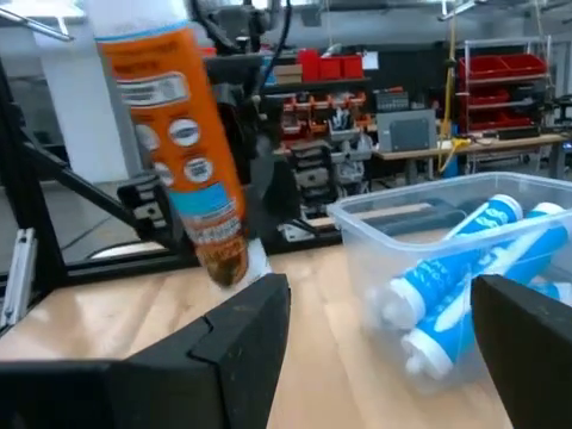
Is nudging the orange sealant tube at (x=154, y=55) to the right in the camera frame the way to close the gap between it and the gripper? yes
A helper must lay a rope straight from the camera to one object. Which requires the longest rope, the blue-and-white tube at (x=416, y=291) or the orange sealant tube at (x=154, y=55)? the blue-and-white tube
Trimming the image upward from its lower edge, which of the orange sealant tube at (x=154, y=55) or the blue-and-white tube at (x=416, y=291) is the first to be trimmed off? the blue-and-white tube
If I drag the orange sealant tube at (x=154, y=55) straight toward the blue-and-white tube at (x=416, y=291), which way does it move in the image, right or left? right
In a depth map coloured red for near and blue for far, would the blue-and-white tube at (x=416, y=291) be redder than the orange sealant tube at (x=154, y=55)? no
